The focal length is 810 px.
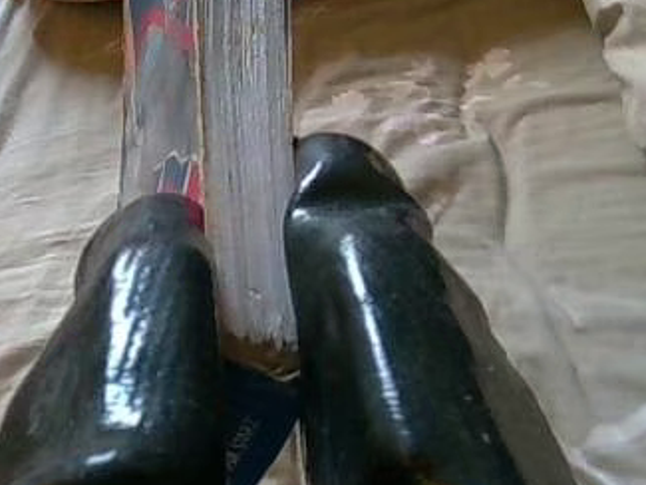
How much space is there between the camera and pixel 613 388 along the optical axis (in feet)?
1.464

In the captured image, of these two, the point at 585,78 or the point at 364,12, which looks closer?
the point at 585,78

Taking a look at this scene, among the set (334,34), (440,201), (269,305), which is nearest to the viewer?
(269,305)

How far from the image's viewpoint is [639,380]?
1.466 ft

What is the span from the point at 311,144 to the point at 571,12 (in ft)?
2.113

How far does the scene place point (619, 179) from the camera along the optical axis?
0.550m

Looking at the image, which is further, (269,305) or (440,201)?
(440,201)

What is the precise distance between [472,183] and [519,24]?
180 millimetres

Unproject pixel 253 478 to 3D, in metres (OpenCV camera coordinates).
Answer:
(-0.007, 0.024, 0.080)

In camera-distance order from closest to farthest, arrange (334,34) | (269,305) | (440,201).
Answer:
(269,305) < (440,201) < (334,34)

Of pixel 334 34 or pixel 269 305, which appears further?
pixel 334 34

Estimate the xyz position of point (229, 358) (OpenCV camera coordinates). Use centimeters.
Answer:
(-0.9, 1.1, 7.3)

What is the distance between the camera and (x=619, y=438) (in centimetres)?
42.7

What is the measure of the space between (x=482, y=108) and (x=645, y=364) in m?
0.249

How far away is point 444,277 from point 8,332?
528mm

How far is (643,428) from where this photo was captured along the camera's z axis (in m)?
0.428

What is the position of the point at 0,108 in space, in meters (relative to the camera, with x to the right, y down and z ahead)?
(-0.309, -0.128, 0.730)

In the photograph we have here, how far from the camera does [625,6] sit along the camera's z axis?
22.99 inches

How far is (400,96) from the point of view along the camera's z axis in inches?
25.53

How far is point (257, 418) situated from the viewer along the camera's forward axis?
0.247 feet

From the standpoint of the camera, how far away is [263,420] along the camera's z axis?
7.6cm

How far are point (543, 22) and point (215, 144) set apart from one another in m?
0.643

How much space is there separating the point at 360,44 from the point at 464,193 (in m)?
0.199
